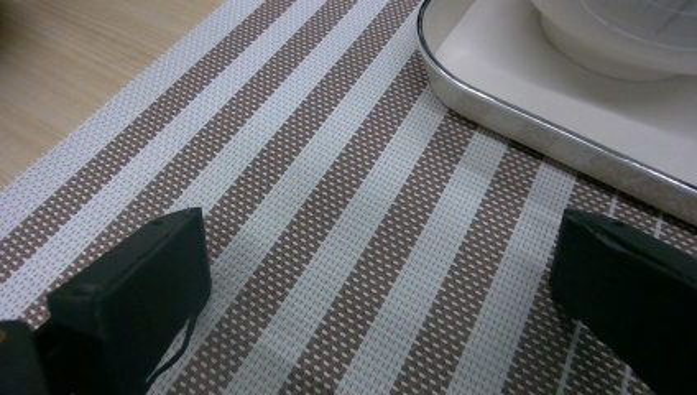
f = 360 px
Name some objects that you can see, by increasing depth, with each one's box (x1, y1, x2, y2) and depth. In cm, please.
- striped placemat: [0, 0, 697, 393], 10.3 cm
- white tray: [418, 0, 697, 224], 13.2 cm

